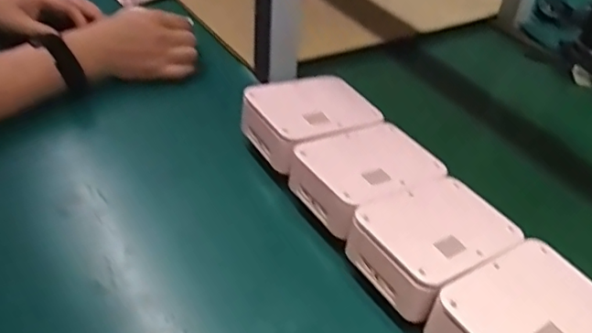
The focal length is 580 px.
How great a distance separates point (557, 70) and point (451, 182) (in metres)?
0.407

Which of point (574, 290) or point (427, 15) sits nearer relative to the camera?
point (574, 290)

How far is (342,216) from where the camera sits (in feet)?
1.639

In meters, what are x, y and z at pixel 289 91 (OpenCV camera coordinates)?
(-0.006, -0.079, 0.611)

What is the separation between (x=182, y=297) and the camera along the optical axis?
1027 mm

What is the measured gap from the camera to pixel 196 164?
0.845 metres

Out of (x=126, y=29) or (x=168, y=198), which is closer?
(x=126, y=29)

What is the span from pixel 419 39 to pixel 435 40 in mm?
23

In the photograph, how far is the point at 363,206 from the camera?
48.6 centimetres

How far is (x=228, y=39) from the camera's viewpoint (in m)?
1.096

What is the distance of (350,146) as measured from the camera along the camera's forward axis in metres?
0.558

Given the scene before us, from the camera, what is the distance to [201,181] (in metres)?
0.870

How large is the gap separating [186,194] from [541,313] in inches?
22.68

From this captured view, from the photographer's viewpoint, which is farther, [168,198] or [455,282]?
[168,198]

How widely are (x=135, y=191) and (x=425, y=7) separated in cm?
55.7

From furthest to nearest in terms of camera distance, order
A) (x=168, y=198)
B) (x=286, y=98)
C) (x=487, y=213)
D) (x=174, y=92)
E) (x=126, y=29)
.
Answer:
(x=168, y=198)
(x=174, y=92)
(x=126, y=29)
(x=286, y=98)
(x=487, y=213)

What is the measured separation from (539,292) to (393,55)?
480 mm

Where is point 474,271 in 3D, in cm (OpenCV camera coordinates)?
(13.7, 8.0, 43.5)

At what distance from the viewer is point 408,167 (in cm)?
53.7

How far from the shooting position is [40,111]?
27.78 inches

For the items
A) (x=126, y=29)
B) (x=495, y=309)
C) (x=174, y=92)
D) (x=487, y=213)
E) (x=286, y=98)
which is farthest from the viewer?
(x=174, y=92)

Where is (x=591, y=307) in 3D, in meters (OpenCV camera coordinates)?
(0.221, 0.106, 0.417)

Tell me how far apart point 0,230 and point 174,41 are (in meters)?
0.308
